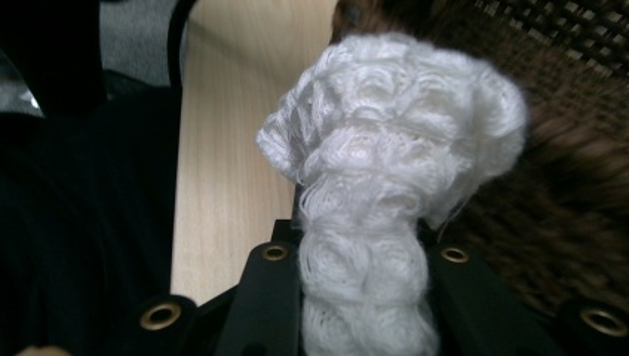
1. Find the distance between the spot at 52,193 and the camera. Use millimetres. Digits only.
212
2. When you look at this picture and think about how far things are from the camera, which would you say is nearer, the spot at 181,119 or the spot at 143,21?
spot at 181,119
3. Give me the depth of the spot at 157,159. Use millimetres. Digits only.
235
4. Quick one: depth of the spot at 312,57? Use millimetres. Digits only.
237
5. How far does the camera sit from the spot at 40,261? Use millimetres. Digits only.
187
